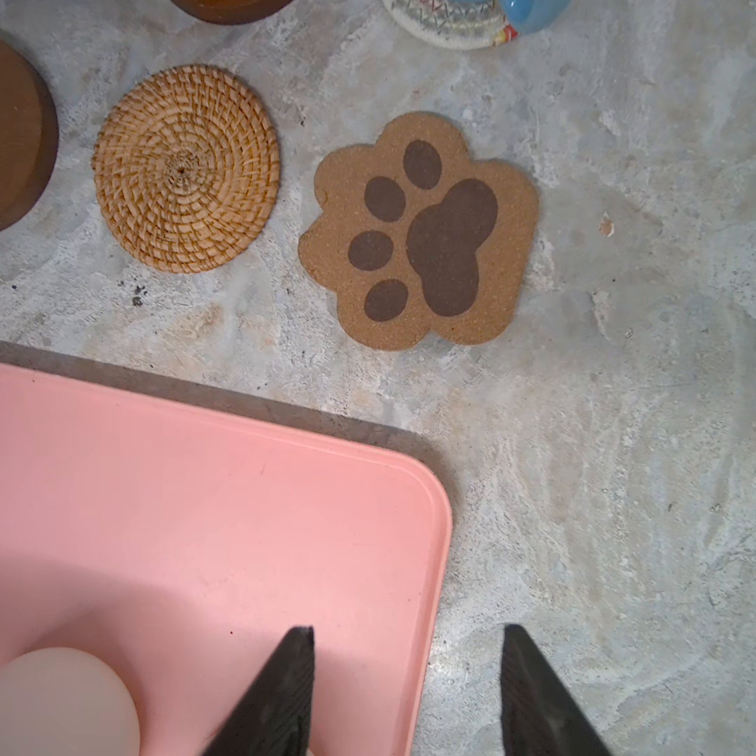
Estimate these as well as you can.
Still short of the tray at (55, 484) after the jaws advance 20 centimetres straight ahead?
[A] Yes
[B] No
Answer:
B
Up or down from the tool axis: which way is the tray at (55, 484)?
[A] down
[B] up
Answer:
A
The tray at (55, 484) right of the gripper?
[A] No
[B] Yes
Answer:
A
